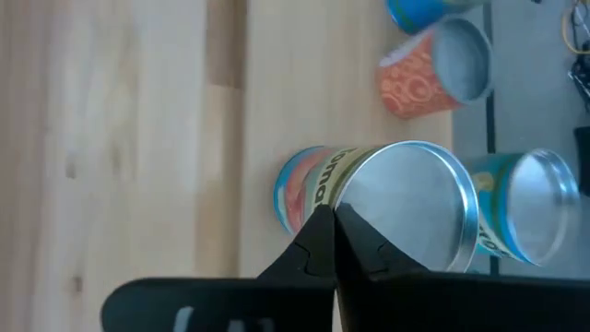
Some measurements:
narrower than 5 inches, the orange patterned can at pixel (435,72)? Reply YES or NO. YES
How far apart, point to point, are the orange patterned can at pixel (435,72) and the blue-labelled can at pixel (407,17)? 3.0 inches
Which is closer: the orange patterned can at pixel (435,72), the blue-labelled can at pixel (407,17)? the orange patterned can
